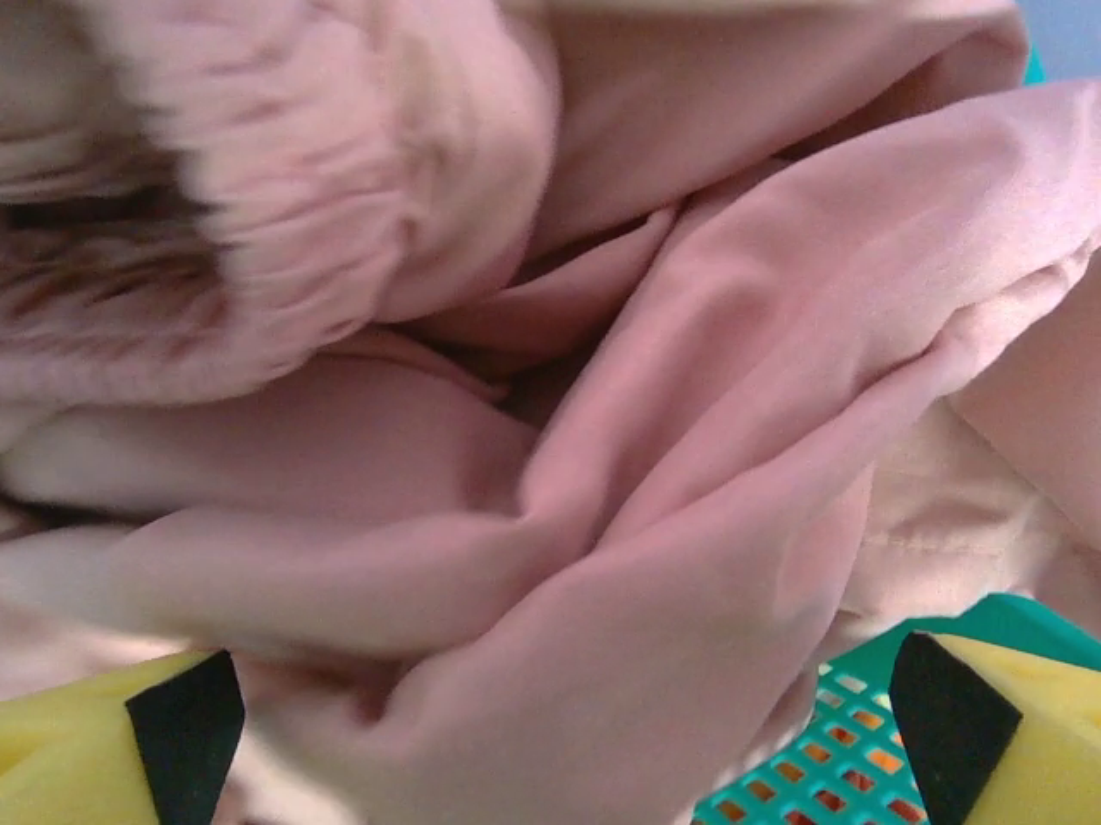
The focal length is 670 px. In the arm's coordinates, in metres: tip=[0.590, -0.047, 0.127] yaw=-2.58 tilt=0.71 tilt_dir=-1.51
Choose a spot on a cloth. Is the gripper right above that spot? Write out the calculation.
Cloth: pixel (559, 480)
Where the gripper would land: (568, 675)
Error right in the image ≈ -0.009 m
Error up in the image ≈ 0.026 m
Image right, in the arm's axes = (cos(yaw), sin(yaw)) = (cos(-2.58), sin(-2.58)) = (-0.846, -0.533)
Image up, in the arm's axes = (-sin(yaw), cos(yaw)) = (0.533, -0.846)
Move = error right · image right + error up · image up = -0.009 · (-0.846, -0.533) + 0.026 · (0.533, -0.846) = (0.021, -0.017) m
New position = tip + move = (0.590, -0.047) + (0.021, -0.017) = (0.611, -0.064) m
Length of the move = √(0.021² + (-0.017)²) = 0.027 m
Lined up (within 0.02 m)? 0.027 ≥ 0.02, so no
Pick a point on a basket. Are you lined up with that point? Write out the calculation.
Basket: pixel (843, 774)
Where the gripper would land: (568, 675)
Error right in the image ≈ 0.111 m
Error up in the image ≈ -0.050 m
Image right, in the arm's axes = (cos(yaw), sin(yaw)) = (cos(-2.58), sin(-2.58)) = (-0.846, -0.533)
Image up, in the arm's axes = (-sin(yaw), cos(yaw)) = (0.533, -0.846)
Move = error right · image right + error up · image up = 0.111 · (-0.846, -0.533) + (-0.050) · (0.533, -0.846) = (-0.121, -0.017) m
New position = tip + move = (0.590, -0.047) + (-0.121, -0.017) = (0.469, -0.064) m
Length of the move = √((-0.121)² + (-0.017)²) = 0.122 m
Lined up (within 0.02 m)? 0.122 ≥ 0.02, so no
